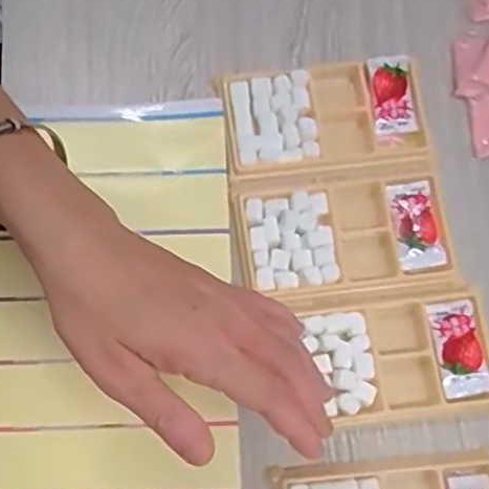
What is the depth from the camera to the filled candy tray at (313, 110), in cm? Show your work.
Opposite edges: (227, 129), (420, 106)
Actual size across the view ~ 12.6 cm
Size in pixels = sqrt((420 - 227)**2 + (129 - 106)**2) = 194 px
Focal length ~ 670 px
Distance from the camera = focal length * actual size / size in pixels = 670 * 12.6 / 194 = 43.5 cm
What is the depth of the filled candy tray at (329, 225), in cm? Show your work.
Opposite edges: (236, 243), (444, 223)
Actual size across the view ~ 13.1 cm
Size in pixels = sqrt((444 - 236)**2 + (243 - 223)**2) = 209 px
Distance from the camera = focal length * actual size / size in pixels = 670 * 13.1 / 209 = 42.0 cm
